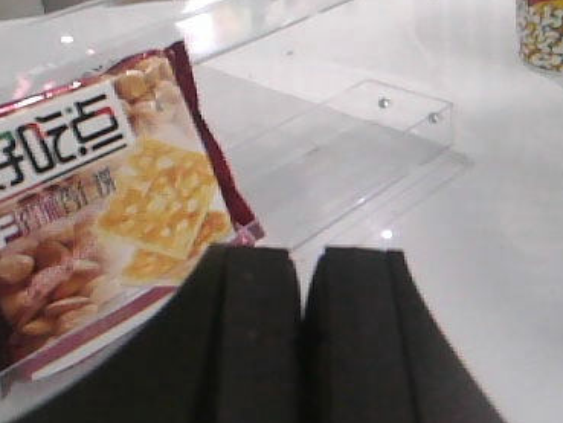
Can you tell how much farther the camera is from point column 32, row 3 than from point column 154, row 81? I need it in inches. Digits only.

41.9

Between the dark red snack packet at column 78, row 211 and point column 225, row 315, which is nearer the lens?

point column 225, row 315

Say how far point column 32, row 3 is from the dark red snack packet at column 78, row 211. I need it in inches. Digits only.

48.1

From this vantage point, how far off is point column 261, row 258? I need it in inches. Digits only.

4.5

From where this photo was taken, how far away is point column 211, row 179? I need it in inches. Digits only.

15.5

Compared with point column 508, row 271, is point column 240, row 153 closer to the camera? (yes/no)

no

